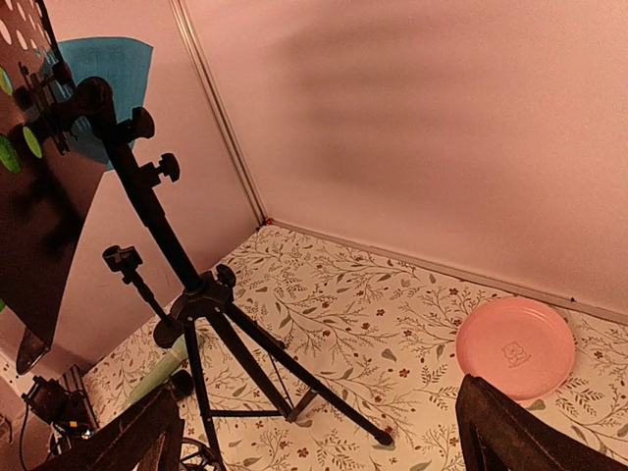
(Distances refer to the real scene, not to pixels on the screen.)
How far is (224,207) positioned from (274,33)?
1.777ft

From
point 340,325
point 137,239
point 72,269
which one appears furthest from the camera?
point 137,239

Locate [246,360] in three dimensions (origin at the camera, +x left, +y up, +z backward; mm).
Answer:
(82, -152, -375)

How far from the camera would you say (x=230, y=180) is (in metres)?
0.978

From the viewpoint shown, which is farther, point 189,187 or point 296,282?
point 189,187

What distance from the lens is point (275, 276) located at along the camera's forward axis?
0.792m

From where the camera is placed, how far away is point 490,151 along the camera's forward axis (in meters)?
0.465

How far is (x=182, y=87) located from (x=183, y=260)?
0.692 m

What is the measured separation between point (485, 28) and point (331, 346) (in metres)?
0.568

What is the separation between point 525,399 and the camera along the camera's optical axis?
1.209ft

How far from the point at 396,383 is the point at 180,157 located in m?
0.757

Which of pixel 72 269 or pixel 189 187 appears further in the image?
pixel 189 187

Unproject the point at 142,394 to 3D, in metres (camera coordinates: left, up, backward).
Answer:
(0.341, -0.319, -0.548)

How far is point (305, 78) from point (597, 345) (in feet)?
2.380

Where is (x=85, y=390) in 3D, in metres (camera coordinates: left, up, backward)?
(0.558, -0.380, -0.618)

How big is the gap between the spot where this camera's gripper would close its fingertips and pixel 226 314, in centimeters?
23.8

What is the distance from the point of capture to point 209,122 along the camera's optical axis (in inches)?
34.62

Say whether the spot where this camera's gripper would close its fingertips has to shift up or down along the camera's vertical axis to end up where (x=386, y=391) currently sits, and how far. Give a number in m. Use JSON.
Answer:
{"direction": "down", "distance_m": 0.192}

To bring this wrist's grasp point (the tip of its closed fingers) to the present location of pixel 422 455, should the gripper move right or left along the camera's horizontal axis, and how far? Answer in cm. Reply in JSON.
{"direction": "right", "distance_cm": 14.3}

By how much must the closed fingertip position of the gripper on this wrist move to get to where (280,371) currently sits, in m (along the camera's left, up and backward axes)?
(0.065, -0.194, -0.468)

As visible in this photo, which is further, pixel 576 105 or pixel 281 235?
pixel 281 235

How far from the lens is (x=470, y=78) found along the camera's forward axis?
1.371 ft

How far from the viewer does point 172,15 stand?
70.4cm

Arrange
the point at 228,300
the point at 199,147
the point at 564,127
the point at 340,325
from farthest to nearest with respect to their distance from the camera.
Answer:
the point at 199,147 → the point at 340,325 → the point at 564,127 → the point at 228,300

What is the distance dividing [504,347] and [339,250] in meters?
0.449

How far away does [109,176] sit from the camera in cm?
70.9

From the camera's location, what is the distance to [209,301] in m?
0.305
